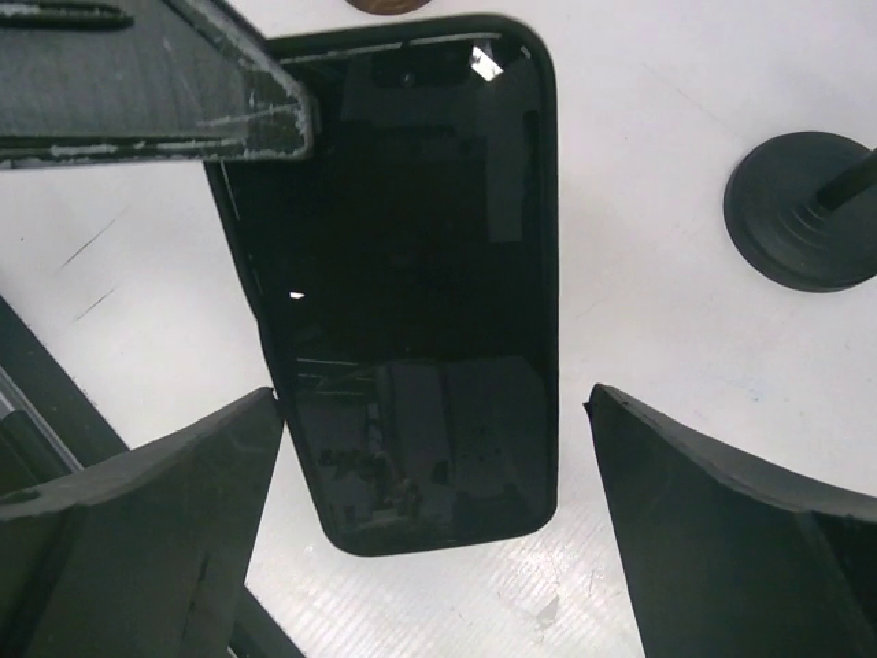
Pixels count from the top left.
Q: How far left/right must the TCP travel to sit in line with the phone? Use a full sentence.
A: The horizontal offset in the image from the tool tip to the phone is 0.9 cm to the left.
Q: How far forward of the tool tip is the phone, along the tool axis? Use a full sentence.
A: Only counting the approach direction, the phone is forward of the fingertip plane by 1.3 cm.
